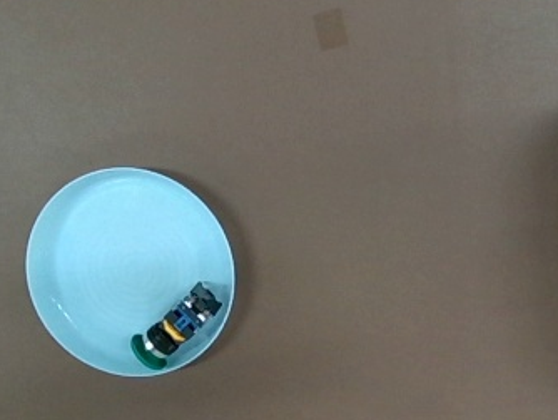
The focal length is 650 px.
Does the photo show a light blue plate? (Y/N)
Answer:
Y
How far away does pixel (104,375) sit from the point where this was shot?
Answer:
It's roughly 60.5 centimetres from the lens.
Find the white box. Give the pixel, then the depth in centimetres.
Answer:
This photo doesn't show any white box.
